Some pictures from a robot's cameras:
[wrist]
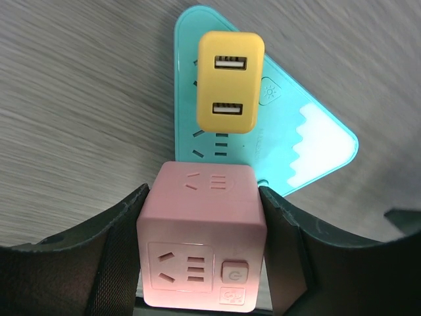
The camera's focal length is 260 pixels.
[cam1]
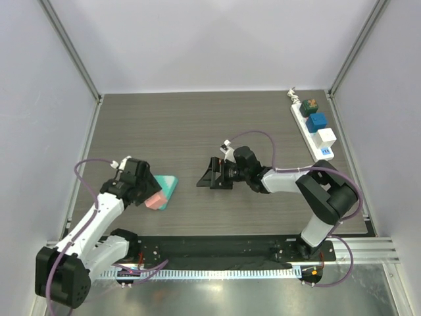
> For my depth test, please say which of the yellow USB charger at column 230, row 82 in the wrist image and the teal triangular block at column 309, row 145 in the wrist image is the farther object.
The teal triangular block.
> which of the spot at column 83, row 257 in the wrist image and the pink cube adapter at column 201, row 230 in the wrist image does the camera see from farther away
The pink cube adapter at column 201, row 230 in the wrist image.
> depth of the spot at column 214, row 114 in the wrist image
136 millimetres.
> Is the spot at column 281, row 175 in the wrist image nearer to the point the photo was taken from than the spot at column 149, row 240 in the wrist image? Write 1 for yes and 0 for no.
0
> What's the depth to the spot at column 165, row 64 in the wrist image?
166 millimetres.
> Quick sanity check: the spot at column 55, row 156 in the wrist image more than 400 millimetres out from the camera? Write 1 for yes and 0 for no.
0
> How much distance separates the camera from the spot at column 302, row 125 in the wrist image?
155 millimetres.
